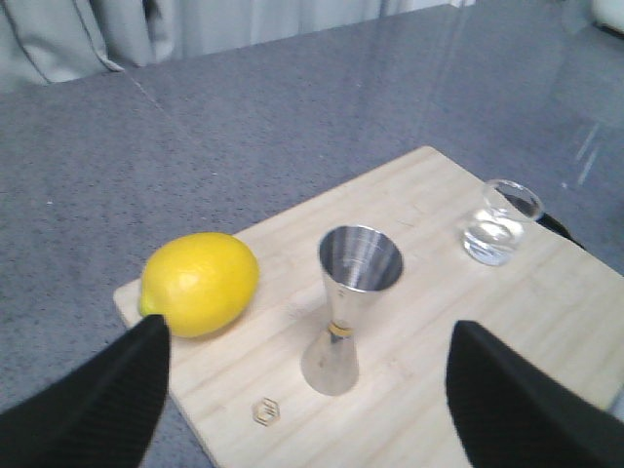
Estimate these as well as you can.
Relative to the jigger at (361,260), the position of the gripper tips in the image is lower.
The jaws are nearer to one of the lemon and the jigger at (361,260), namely the jigger.
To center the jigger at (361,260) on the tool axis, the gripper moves 1.2 inches to the right and 1.9 inches down.
